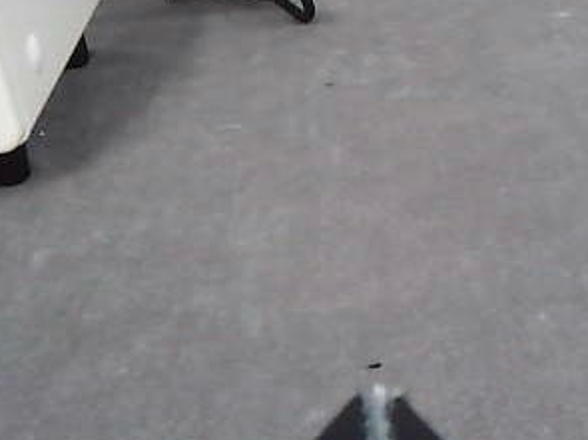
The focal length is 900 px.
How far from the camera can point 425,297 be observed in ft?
1.12

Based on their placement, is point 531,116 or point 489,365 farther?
point 531,116

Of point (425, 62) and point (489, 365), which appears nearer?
point (489, 365)

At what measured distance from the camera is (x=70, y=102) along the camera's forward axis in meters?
0.52

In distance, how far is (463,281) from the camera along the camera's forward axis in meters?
0.35

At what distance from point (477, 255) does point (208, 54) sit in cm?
26.6

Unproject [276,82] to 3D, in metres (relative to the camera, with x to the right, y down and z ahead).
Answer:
(-0.010, -0.079, 0.523)

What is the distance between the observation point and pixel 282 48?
0.57 meters

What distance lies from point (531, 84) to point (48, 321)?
0.29 meters

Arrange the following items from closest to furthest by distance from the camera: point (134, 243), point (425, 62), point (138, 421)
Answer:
point (138, 421)
point (134, 243)
point (425, 62)

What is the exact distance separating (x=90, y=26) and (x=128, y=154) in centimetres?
19.2

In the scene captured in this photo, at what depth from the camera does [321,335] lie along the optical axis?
1.079 feet

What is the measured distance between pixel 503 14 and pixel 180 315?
34.9 cm

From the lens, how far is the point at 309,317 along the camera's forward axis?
338mm

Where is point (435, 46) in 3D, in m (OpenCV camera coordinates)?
(0.088, -0.108, 0.554)

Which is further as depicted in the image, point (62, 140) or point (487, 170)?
point (62, 140)

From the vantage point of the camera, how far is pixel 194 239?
389mm

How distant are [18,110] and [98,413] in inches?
6.35

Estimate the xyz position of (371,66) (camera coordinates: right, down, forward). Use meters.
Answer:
(0.046, -0.091, 0.534)

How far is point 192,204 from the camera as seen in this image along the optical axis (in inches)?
16.36

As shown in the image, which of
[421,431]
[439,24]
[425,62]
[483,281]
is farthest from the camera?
[439,24]

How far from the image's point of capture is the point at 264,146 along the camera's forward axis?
45.8 cm

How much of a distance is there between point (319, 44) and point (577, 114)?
17.9 cm
